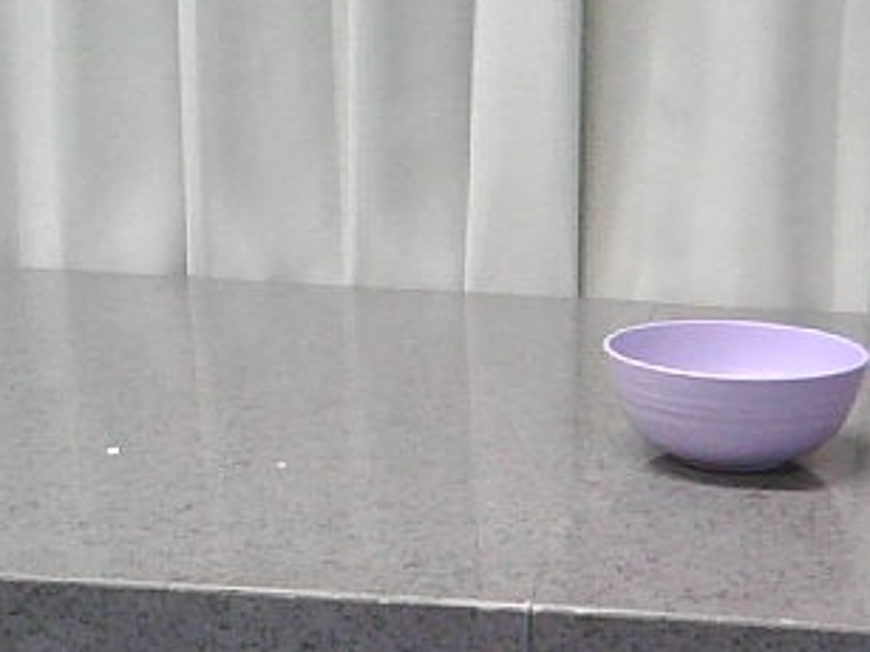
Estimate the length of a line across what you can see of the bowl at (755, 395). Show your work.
Actual span ≈ 11.3 cm
Opposite edges: (619, 395), (854, 395)
Span in pixels = 854 - 619 = 235 px
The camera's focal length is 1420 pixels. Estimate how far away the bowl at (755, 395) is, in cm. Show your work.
Distance from the camera = focal length · actual span / span in pixels = 1420 · 11.3 / 235 = 68.3 cm
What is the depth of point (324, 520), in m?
0.614
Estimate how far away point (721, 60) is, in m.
1.103
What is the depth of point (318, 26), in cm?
112.5
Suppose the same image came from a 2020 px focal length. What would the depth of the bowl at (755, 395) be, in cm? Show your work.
Distance from the camera = focal length · actual span / span in pixels = 2020 · 11.3 / 235 = 97.1 cm
